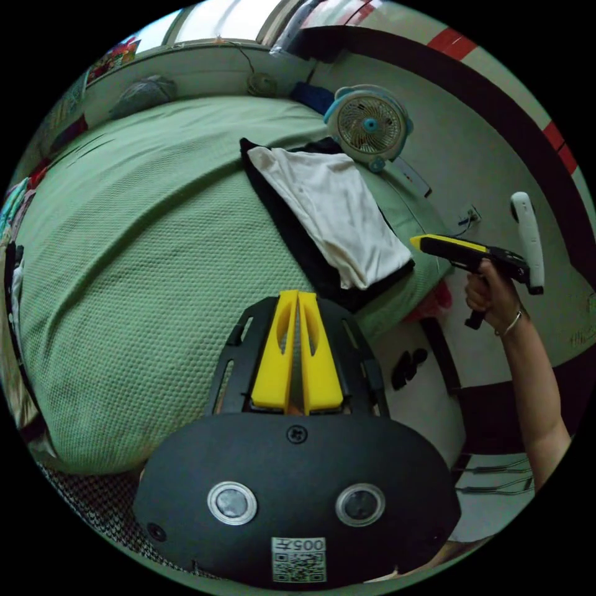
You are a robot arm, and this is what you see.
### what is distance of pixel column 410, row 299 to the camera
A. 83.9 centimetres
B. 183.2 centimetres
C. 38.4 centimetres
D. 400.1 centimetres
C. 38.4 centimetres

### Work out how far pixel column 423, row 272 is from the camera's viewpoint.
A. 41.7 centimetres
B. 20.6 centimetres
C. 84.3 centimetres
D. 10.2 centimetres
A. 41.7 centimetres

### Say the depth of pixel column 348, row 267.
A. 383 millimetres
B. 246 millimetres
B. 246 millimetres

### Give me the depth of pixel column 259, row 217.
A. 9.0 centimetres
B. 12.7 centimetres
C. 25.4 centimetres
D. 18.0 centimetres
C. 25.4 centimetres

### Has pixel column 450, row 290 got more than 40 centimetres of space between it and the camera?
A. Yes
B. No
A. Yes

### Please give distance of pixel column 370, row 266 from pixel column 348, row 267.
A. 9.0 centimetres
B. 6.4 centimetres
B. 6.4 centimetres

